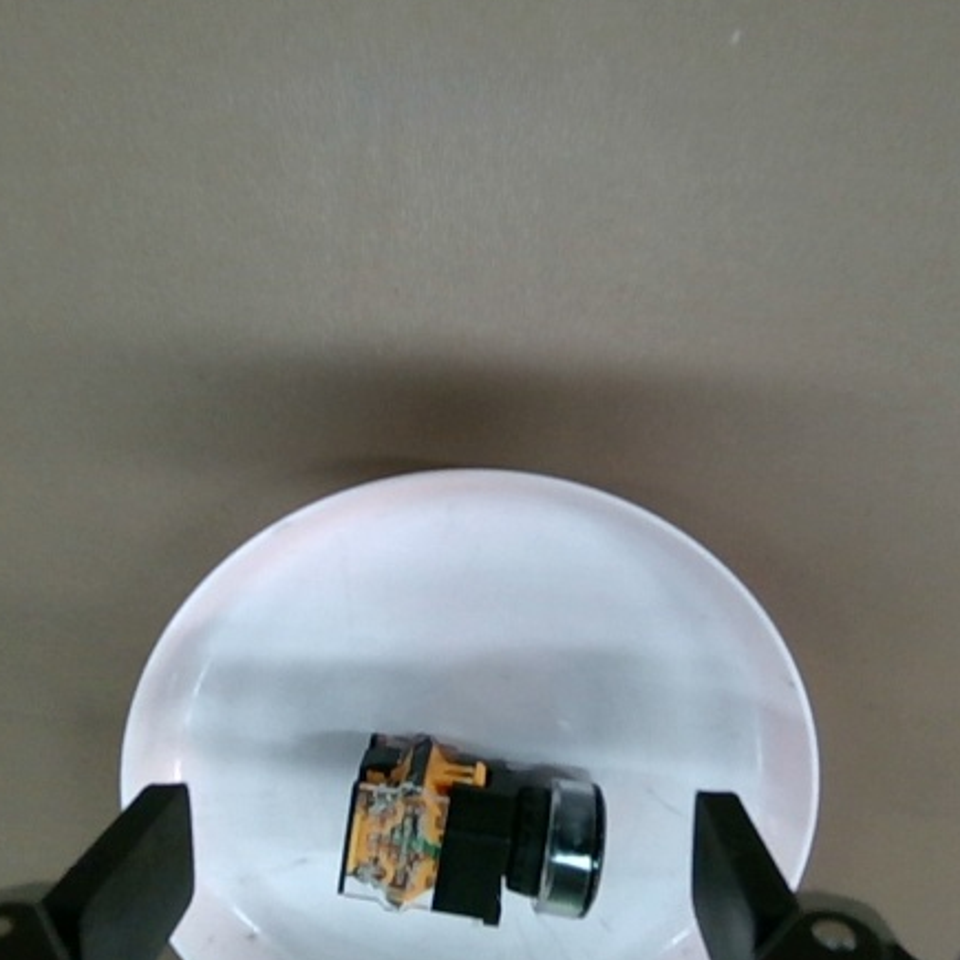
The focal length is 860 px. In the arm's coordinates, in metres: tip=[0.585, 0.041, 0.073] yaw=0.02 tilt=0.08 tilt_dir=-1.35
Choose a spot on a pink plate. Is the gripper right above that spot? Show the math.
Pink plate: at (457, 605)
Where the gripper would land: (460, 665)
Offset right in the image ~ 0.000 m
Offset up in the image ~ 0.018 m
Image right, in the arm's axes = (cos(yaw), sin(yaw)) = (cos(0.02), sin(0.02)) = (1.000, 0.020)
Image up, in the arm's axes = (-sin(yaw), cos(yaw)) = (-0.020, 1.000)
Move = offset right * image right + offset up * image up = 0.000 * (1.000, 0.020) + 0.018 * (-0.020, 1.000) = (0.000, 0.018) m
New position = tip + move = (0.585, 0.041) + (0.000, 0.018) = (0.585, 0.059) m
Distance to move = sqrt(0.000**2 + 0.018**2) = 0.018 m
Lined up (within 0.02 m)? 0.018 < 0.02, so yes
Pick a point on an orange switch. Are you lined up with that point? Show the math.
Orange switch: at (457, 830)
Where the gripper would land: (460, 665)
Offset right in the image ~ -0.001 m
Offset up in the image ~ -0.033 m
Image right, in the arm's axes = (cos(yaw), sin(yaw)) = (cos(0.02), sin(0.02)) = (1.000, 0.020)
Image up, in the arm's axes = (-sin(yaw), cos(yaw)) = (-0.020, 1.000)
Move = offset right * image right + offset up * image up = -0.001 * (1.000, 0.020) + (-0.033) * (-0.020, 1.000) = (0.000, -0.033) m
New position = tip + move = (0.585, 0.041) + (0.000, -0.033) = (0.585, 0.008) m
Distance to move = sqrt(0.000**2 + (-0.033)**2) = 0.033 m
Lined up (within 0.02 m)? 0.033 >= 0.02, so no
